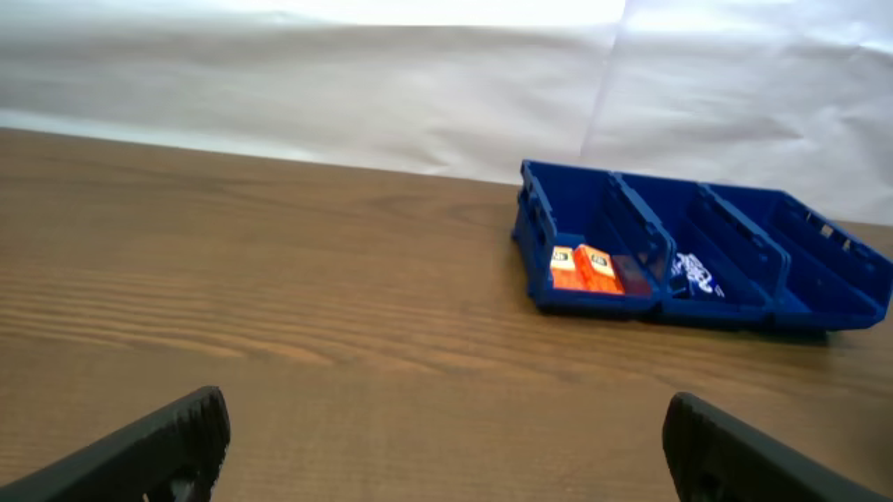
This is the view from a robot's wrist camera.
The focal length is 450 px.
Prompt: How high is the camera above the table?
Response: About 24.6 cm.

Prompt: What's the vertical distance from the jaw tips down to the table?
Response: About 16.3 cm.

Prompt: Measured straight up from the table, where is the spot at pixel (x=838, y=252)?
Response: About 6.7 cm.

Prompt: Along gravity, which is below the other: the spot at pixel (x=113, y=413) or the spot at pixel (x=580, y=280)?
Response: The spot at pixel (x=113, y=413).

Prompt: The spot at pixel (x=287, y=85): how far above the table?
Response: About 9.1 cm.

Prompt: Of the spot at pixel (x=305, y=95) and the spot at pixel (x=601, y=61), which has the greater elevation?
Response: The spot at pixel (x=601, y=61).

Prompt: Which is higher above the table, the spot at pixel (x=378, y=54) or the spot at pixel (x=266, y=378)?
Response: The spot at pixel (x=378, y=54).

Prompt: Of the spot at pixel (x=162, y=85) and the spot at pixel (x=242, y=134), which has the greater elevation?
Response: The spot at pixel (x=162, y=85).

